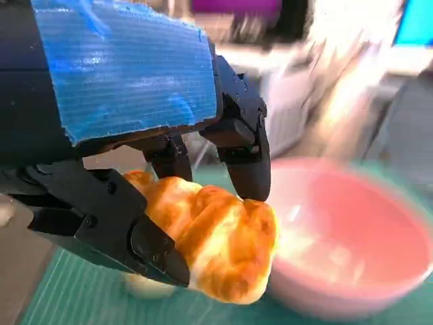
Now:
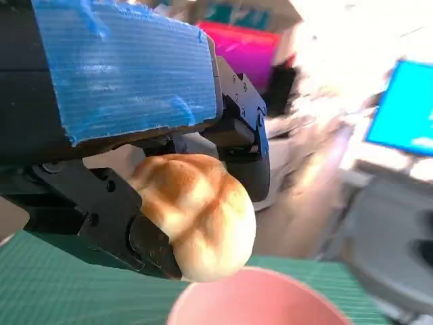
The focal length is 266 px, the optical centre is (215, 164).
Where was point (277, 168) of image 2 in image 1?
[301, 100]
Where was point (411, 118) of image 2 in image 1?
out of view
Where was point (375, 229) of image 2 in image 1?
[410, 136]
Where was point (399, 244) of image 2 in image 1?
out of view
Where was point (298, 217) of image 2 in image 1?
[329, 144]
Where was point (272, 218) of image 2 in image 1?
[304, 149]
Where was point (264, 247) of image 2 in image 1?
hidden
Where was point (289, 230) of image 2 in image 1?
[323, 158]
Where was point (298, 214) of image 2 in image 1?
[329, 141]
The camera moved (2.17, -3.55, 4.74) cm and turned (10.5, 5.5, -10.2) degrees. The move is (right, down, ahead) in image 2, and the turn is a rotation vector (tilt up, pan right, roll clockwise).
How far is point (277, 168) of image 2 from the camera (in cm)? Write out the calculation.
In image 1: (301, 100)
Lens distortion: small
With the camera's turn undone = (301, 100) rotated by (-10.5, -5.5, 10.2) degrees = (277, 164)
Parallax in y = 164 - 168 = -4 px, too small to triangulate
Depth ≈ 176.8 cm
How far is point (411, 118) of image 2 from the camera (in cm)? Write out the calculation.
In image 1: out of view, so can't triangulate
Depth ≈ 108.9 cm
